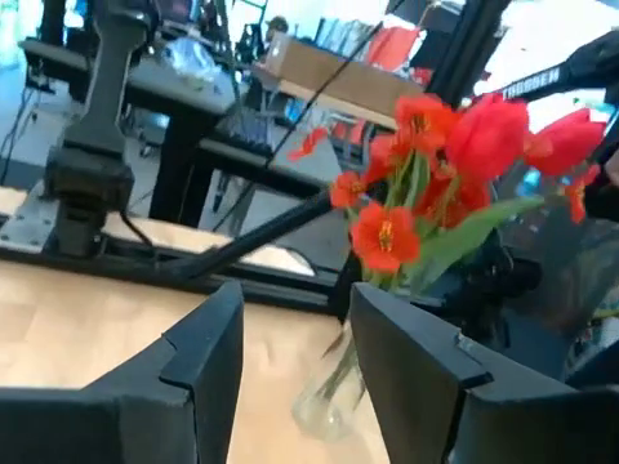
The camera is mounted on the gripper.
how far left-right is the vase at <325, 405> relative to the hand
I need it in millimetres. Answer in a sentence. The left/right gap between the gripper fingers and the vase at <325, 405> measures 53 millimetres to the right.
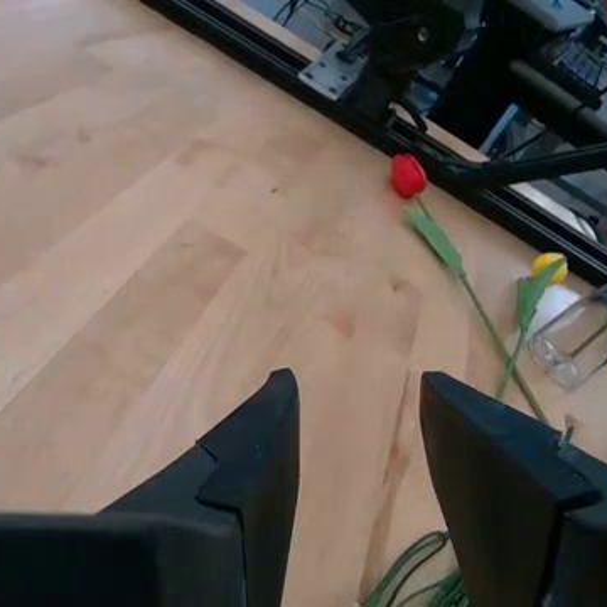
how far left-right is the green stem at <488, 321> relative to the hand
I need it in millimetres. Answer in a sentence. The left/right gap between the gripper fingers and the green stem at <488, 321> measures 144 millimetres to the right.
